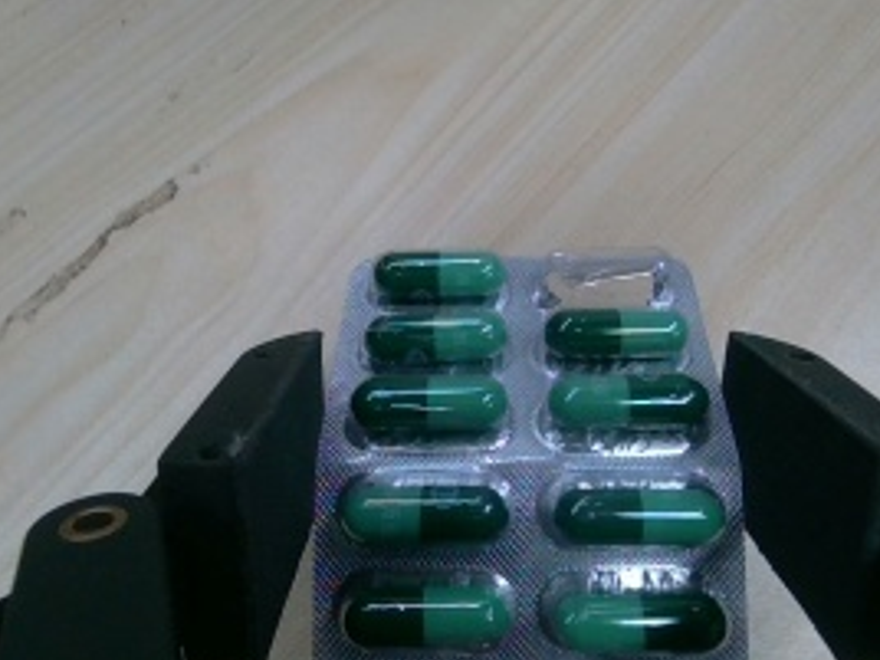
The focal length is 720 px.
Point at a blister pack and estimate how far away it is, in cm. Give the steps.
Position in the image: (530, 523)
Endpoints: (320, 489), (737, 489)
Span in the image = 737 - 320 = 417 px
Physical span ≈ 5.0 cm
Distance from the camera = focal length · physical span / span in the image = 720 · 5.0 / 417 = 8.6 cm
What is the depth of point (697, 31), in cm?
18.9
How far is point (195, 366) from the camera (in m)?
0.157
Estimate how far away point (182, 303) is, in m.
0.163
